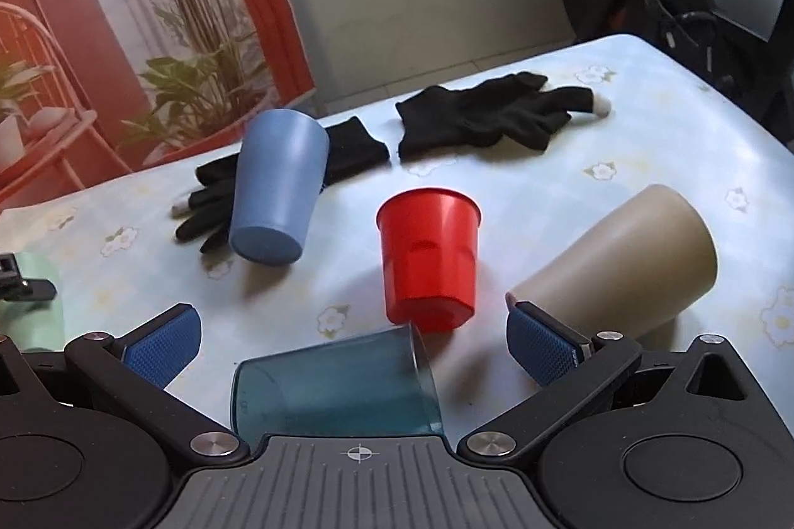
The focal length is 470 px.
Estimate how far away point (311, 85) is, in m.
1.15
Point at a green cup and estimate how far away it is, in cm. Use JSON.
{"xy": [29, 310], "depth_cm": 30.6}
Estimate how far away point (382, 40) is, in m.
1.35
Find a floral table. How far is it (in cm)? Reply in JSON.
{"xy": [690, 160], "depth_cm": 30.1}
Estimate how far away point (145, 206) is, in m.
0.45
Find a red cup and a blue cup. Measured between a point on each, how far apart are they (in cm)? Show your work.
Red cup: at (428, 260), depth ≈ 24.4 cm
Blue cup: at (278, 197), depth ≈ 31.9 cm
Gap in the image plane ≈ 9.7 cm
Depth gap = 31.9 - 24.4 = 7.5 cm
Straight-line distance = √(gap in the image plane² + depth gap²) = √(9.7² + 7.5²) = 12.3 cm
